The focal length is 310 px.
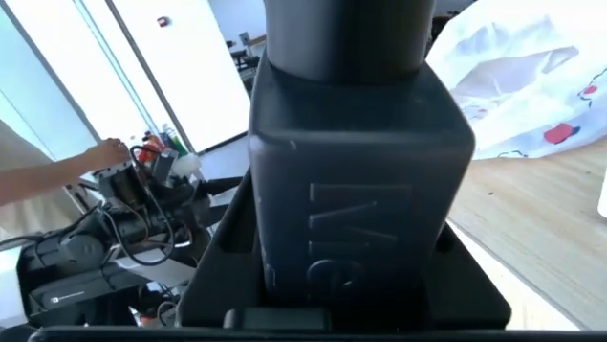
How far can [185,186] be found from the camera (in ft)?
1.583

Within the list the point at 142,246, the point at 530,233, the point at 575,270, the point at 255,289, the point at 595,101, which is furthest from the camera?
the point at 142,246

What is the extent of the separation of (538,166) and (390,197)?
34.5cm

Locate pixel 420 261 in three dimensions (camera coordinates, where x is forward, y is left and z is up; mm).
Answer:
(65, -24, -19)

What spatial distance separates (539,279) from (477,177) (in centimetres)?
13.4

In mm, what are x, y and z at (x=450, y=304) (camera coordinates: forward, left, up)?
(67, -32, -29)

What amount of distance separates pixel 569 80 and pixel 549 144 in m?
0.064

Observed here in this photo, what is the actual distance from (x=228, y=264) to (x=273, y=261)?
0.051 ft

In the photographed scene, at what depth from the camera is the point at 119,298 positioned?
19.93 inches

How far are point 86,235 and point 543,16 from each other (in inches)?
28.93

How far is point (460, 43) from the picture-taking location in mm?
518

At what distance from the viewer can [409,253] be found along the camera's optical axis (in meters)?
0.063

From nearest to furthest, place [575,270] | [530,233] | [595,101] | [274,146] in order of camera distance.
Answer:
[274,146], [575,270], [530,233], [595,101]

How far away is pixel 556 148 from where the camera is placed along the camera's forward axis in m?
0.324

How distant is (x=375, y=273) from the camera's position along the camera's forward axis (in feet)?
0.222

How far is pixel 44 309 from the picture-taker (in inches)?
18.88

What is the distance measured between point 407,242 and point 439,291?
1.9 cm

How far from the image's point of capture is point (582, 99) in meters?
0.314

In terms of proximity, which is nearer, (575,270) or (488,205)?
(575,270)

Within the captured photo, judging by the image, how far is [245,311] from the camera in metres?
0.063

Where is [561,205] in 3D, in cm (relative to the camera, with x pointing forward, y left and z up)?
(27.0, -22.1, -3.0)

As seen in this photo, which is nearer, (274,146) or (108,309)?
(274,146)

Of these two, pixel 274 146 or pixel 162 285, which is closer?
pixel 274 146
